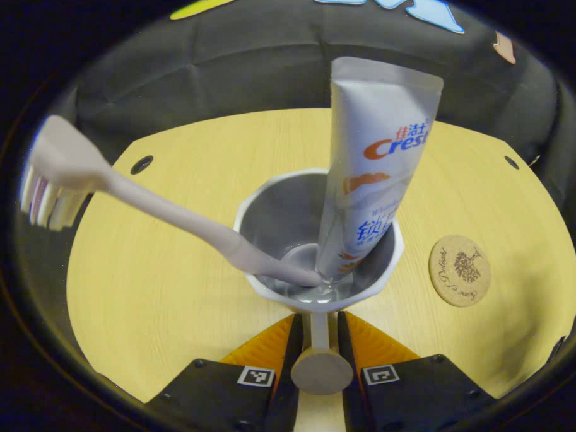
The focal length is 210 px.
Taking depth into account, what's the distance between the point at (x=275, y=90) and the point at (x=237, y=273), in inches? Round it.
around 19 inches

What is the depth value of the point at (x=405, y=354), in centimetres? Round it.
around 6 centimetres

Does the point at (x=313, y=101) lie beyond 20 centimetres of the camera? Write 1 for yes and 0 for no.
1

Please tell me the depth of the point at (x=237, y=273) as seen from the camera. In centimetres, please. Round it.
around 19 centimetres

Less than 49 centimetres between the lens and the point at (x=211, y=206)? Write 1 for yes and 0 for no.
1

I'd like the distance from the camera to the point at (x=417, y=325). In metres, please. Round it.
around 0.14 metres

